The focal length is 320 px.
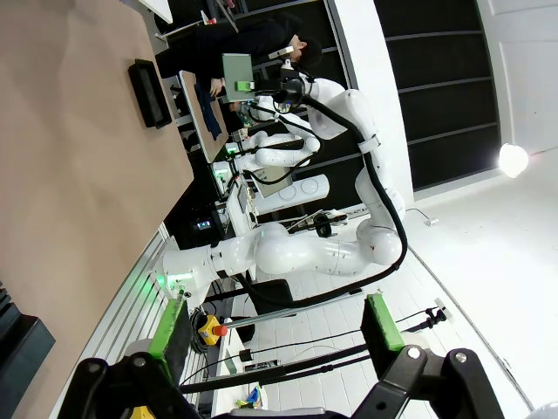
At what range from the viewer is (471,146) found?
498.1 cm

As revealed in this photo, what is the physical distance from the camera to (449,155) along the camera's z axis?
5017mm

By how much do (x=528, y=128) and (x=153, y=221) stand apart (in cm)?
592.8

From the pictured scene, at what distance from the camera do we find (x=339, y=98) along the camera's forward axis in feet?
2.56

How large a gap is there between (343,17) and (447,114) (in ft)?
7.97

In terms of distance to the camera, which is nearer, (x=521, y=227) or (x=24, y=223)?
(x=24, y=223)

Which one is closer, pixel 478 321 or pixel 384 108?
pixel 478 321

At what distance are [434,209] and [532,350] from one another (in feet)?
10.02

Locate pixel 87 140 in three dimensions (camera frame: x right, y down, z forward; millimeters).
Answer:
(-312, -122, 442)

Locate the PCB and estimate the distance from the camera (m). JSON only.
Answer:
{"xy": [234, 67], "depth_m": 0.685}

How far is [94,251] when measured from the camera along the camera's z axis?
15.68 inches

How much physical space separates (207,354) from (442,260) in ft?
11.32

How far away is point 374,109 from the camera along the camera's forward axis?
14.668ft

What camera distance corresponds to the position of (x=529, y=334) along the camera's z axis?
2119 mm

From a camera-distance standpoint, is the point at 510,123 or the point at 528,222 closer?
the point at 528,222

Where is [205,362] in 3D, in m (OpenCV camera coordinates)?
(-0.251, 0.510, 0.986)

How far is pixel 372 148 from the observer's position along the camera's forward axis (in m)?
0.77

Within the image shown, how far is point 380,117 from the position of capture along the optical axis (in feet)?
14.82
